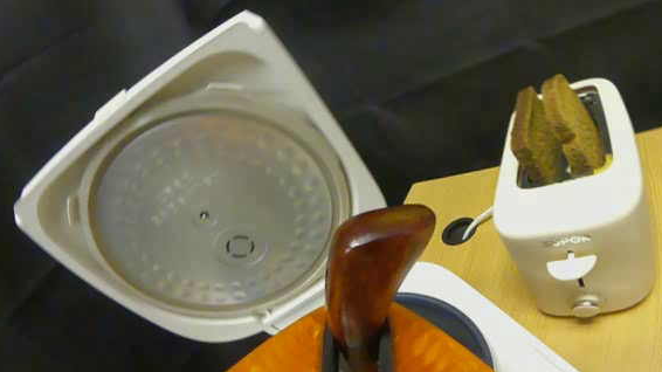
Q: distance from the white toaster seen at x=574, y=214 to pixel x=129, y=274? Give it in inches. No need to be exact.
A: 17 inches
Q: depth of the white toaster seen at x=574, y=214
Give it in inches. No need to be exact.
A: 9 inches
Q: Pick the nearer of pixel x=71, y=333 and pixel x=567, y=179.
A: pixel x=567, y=179
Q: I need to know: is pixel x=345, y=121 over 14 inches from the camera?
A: yes
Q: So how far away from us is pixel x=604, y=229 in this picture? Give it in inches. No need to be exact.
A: 8 inches
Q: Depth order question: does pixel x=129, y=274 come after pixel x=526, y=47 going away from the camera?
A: no
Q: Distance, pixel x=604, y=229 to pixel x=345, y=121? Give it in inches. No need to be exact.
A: 25 inches
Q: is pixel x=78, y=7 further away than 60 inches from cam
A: no
